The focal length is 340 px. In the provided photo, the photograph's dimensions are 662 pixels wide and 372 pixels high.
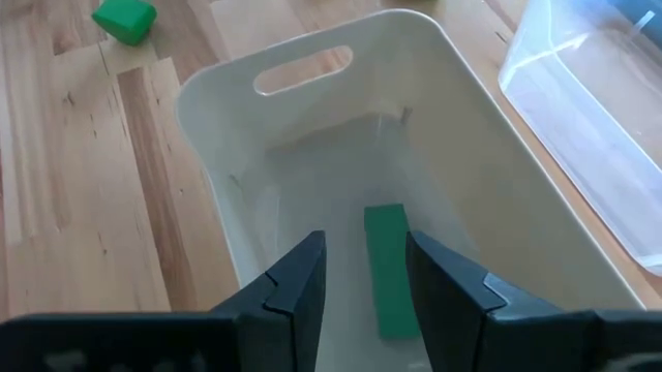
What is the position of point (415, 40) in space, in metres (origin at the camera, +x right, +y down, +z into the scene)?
(0.042, -0.080, 0.183)

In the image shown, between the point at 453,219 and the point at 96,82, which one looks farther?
the point at 96,82

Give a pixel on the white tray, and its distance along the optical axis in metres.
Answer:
(216,93), 0.173 metres

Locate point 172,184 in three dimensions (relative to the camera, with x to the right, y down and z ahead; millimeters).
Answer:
(-113, -2, 229)

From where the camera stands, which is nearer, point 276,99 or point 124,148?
point 276,99

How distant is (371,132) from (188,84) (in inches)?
4.92

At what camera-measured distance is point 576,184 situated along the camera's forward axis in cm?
22.3

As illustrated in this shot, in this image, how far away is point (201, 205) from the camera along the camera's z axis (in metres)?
0.223

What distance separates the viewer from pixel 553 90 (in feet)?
0.843

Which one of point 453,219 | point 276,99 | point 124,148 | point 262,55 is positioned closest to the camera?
point 262,55

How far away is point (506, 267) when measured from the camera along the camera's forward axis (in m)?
0.191

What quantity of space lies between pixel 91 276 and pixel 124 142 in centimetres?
9.5

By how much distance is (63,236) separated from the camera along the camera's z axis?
215 millimetres

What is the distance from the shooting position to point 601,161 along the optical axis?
0.759ft

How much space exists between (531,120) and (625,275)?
0.116 metres

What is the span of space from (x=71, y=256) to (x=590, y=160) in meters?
0.350

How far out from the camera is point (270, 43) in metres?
0.275

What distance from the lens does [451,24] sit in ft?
0.930
